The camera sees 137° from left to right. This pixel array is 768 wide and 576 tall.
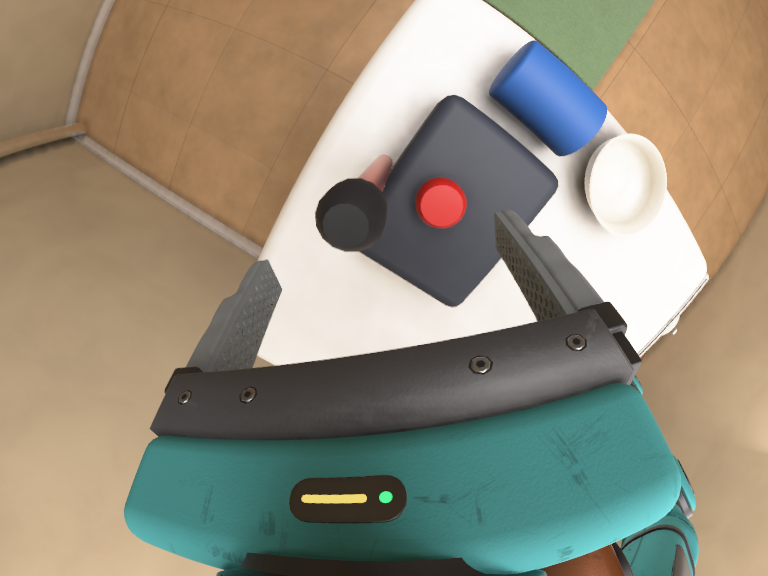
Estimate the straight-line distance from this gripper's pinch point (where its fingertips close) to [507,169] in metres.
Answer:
0.178

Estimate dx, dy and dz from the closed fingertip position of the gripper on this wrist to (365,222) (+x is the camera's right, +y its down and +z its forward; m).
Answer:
(-0.005, -0.005, -0.047)

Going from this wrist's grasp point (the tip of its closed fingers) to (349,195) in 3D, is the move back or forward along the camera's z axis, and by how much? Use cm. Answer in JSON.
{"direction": "back", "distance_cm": 4.7}

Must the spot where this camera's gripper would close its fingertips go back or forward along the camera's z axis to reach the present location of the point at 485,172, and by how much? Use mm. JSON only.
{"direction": "forward", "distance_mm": 110}

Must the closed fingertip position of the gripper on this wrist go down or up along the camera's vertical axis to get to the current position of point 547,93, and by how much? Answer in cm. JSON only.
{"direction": "up", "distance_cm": 15.0}

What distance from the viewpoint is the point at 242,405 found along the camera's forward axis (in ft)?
0.205

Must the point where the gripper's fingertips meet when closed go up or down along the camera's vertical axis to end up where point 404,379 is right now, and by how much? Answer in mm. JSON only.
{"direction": "down", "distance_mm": 35}

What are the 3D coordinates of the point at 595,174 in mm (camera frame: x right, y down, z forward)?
(248, -133, 302)

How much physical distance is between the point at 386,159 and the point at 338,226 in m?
0.149

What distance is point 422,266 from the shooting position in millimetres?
311

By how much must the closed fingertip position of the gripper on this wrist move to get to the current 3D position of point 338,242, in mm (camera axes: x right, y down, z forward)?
(-14, 1, -42)

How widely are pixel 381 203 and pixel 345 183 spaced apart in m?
0.015

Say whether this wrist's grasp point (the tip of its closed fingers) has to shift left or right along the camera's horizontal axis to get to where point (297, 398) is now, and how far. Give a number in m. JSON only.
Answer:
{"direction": "left", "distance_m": 0.016}

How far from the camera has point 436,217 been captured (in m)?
0.265

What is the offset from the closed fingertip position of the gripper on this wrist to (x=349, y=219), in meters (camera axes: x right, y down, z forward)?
(-0.010, -0.006, -0.047)

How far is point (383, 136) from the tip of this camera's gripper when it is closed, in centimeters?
21.9

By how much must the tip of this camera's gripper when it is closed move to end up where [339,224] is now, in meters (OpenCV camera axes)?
(-0.014, -0.004, -0.046)

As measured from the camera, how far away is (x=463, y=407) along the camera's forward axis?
52 millimetres

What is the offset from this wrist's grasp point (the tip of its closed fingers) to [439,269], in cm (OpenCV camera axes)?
(5.6, -0.1, 15.9)
